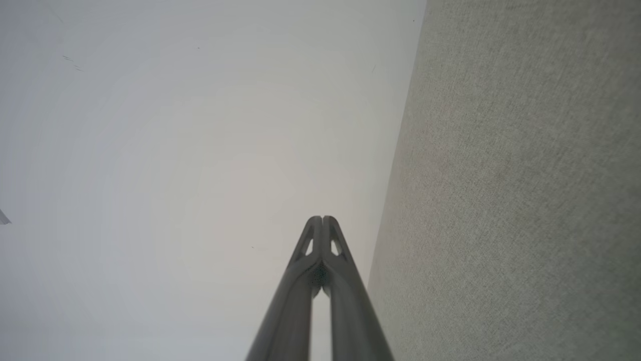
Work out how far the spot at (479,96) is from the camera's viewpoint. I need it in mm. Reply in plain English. Its depth is about 177mm.
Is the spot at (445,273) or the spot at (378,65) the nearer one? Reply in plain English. The spot at (445,273) is nearer the lens.
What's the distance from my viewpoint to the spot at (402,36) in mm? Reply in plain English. I'd estimate 470mm.
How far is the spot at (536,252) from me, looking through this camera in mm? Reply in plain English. Maybe 135mm.
